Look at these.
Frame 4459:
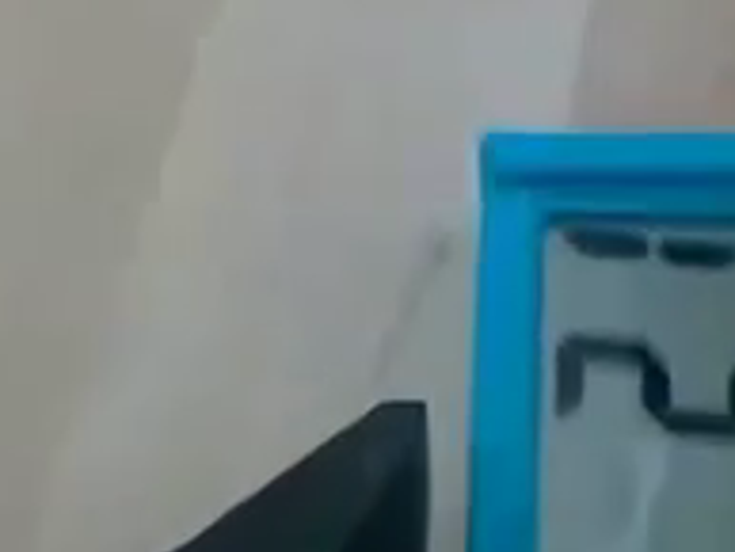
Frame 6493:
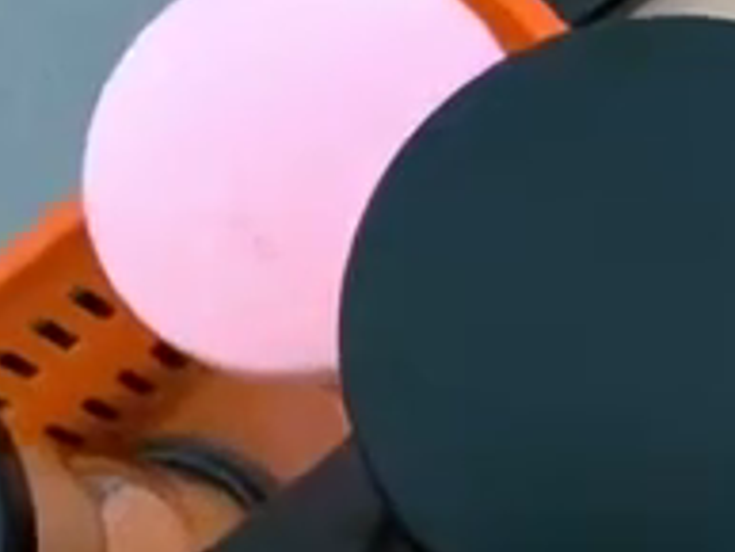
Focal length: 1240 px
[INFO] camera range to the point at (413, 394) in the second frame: 7.8 centimetres
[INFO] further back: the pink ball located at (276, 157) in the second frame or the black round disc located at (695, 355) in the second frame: The pink ball
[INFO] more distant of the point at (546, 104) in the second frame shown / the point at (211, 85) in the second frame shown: The point at (211, 85) in the second frame shown
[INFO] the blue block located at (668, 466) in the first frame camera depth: 10.7 centimetres
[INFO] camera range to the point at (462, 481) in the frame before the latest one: 12.4 centimetres
